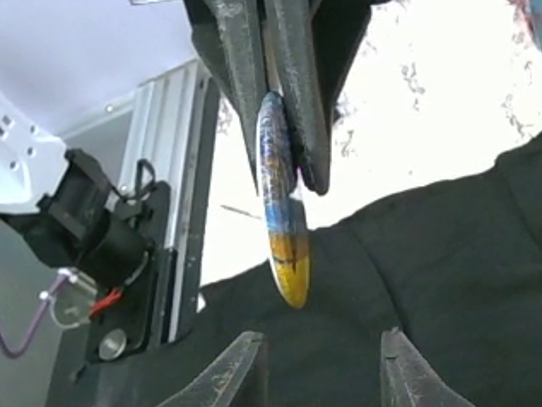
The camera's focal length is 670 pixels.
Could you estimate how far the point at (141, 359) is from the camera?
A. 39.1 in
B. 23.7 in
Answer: B
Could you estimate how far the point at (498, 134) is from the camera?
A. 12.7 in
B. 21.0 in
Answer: B
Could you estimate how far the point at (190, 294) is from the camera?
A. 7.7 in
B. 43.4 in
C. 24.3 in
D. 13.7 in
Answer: C
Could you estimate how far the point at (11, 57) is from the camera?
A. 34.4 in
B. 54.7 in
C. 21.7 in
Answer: A
